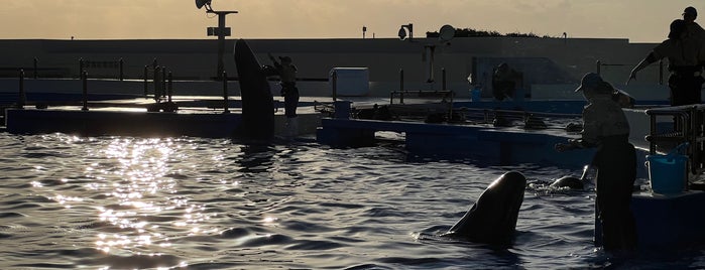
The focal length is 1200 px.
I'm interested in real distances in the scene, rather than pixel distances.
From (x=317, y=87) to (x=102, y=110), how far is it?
1272cm

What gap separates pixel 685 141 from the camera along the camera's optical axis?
11.3m

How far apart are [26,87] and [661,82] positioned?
859 inches

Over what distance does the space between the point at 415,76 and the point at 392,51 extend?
2714 millimetres

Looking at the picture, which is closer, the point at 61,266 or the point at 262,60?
the point at 61,266

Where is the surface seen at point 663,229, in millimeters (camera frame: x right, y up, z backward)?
(2803, -851, -10812)

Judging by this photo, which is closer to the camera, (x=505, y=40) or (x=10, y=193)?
(x=10, y=193)

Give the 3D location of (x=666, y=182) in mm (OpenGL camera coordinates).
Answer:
(2853, -436, -10898)

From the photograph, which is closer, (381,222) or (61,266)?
(61,266)

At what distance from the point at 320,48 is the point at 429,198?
3957cm

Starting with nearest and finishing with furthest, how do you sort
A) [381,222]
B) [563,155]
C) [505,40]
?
1. [381,222]
2. [563,155]
3. [505,40]

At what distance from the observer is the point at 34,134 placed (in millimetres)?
28094

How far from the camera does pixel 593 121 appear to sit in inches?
414

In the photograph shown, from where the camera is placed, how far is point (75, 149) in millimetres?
23875

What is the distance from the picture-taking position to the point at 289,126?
26797mm

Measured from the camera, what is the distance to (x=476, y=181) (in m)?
18.2

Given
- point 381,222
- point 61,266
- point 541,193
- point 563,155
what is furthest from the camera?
point 563,155

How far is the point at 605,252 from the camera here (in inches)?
433

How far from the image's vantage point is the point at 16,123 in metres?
29.0

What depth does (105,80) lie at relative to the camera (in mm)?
42969

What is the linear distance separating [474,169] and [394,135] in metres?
8.00

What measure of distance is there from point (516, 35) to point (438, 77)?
16.4 metres

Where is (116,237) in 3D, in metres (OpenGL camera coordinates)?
(-2.43, -1.06, -12.36)
